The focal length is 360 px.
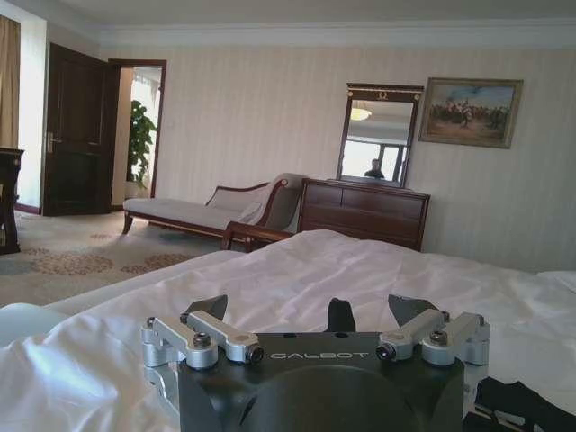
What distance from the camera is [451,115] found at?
10.859ft

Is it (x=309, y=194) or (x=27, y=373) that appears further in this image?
(x=309, y=194)

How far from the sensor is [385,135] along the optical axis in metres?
3.498

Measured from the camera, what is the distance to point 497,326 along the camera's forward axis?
0.781 meters

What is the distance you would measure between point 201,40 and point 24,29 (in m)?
1.943

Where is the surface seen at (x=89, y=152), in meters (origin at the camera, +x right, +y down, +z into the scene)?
(-2.523, -0.856, 4.452)

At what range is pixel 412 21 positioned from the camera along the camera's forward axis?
3.306 m

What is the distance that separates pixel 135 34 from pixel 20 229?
105.83 inches

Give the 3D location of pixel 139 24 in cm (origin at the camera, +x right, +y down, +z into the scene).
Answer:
(-179.3, -234.7, 422.5)

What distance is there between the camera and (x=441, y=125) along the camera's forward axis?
3.343 m

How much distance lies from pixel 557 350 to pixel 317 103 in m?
3.364

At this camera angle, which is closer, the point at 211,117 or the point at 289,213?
the point at 289,213

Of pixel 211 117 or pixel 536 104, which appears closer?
pixel 536 104

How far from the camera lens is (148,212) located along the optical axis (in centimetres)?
365.5

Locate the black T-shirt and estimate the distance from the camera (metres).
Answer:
(526, 406), 0.496 metres

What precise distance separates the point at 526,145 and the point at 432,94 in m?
0.943

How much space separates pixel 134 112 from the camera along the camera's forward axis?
5044mm

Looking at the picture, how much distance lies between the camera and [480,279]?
1201 mm
